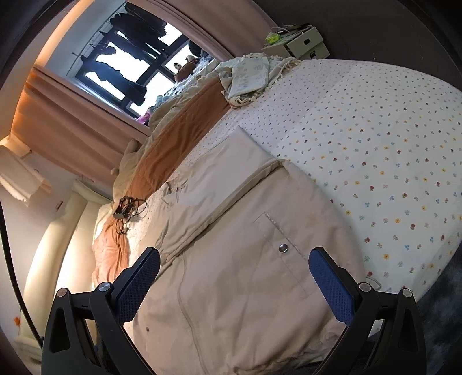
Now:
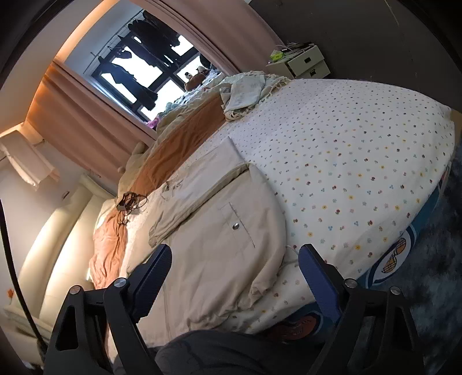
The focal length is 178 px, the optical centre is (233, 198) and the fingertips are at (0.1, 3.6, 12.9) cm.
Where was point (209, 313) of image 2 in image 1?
[266, 362]
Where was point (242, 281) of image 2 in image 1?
[310, 326]
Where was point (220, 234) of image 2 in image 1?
[262, 259]
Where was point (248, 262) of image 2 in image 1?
[314, 299]
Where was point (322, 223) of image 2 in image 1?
[398, 242]
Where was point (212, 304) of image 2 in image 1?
[270, 353]
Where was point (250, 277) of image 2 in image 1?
[320, 319]
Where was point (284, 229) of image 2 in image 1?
[357, 253]
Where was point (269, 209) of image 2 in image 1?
[339, 228]
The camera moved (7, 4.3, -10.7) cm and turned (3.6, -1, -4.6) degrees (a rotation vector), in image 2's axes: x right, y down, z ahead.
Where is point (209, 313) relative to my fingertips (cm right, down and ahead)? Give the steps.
In image 1: (266, 362)
Lens distortion: too large to triangulate
Depth: about 25.5 cm
Right of the camera: about -4.1 cm
Down from the camera: about 19.6 cm
From the fingertips = (right, down, depth) - fingertips = (-4.1, 19.6, 25.5) - (0.1, 3.6, 12.9) = (-4.2, 16.0, 12.6) cm
Is that point where the fingertips would close? no
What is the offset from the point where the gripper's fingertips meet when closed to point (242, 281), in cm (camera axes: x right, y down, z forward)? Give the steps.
In image 1: (310, 326)
Lens distortion: too large to triangulate
Depth: about 25.1 cm
Right of the camera: about 1.3 cm
Down from the camera: about 12.7 cm
From the fingertips = (right, down, depth) - fingertips = (1.3, 12.7, 25.1) - (0.1, 3.6, 12.9) = (1.2, 9.1, 12.2) cm
Is that point where the fingertips would close? no
